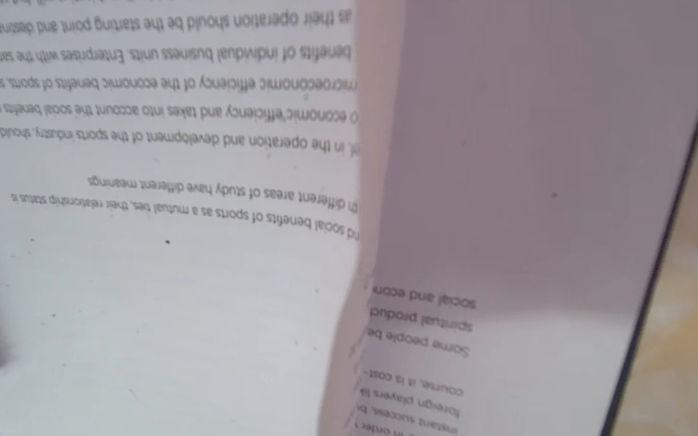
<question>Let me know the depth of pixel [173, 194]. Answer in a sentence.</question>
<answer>It's roughly 11.5 centimeters from the lens.</answer>
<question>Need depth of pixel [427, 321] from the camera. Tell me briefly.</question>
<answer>11.6 centimeters or so.</answer>
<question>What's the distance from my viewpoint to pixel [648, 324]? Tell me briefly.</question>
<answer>10.6 centimeters from the camera.</answer>
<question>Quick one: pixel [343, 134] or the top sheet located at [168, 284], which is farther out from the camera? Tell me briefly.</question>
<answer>Farther: the top sheet located at [168, 284]</answer>
